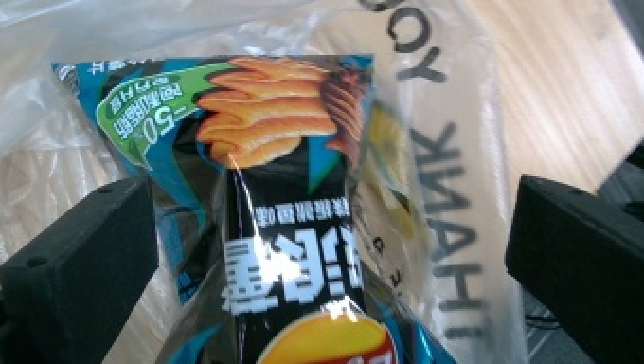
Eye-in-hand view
checking depth order, the plastic bag at (453,129) or the chip bag at (294,224) nearer the camera? Reply in plain English.
Answer: Between the plastic bag at (453,129) and the chip bag at (294,224), the one that comes first in depth is the chip bag.
Give me the range from the camera to the surface at (279,84). Roughly is fine. Reply in plain English.
Answer: The surface at (279,84) has a depth from the camera of 17 centimetres.
Which of these two is further from the camera: the surface at (294,311), the surface at (508,16)? Reply in plain English.
Answer: Between the surface at (508,16) and the surface at (294,311), the one that lies farther from the camera is the surface at (508,16).
Does the gap between the lens and the surface at (218,25) exceed 40 centimetres? Reply YES or NO.
Answer: NO.
Distance, the surface at (567,175) to the plastic bag at (453,129)? Roughly is fine. Reply in plain English.
Answer: The distance from the surface at (567,175) to the plastic bag at (453,129) is 16 centimetres.
I need to know which of the surface at (292,311) and the surface at (567,175) is farther from the camera. Reply in plain English.
Answer: Measured from the camera, the farther of the surface at (292,311) and the surface at (567,175) is the surface at (567,175).
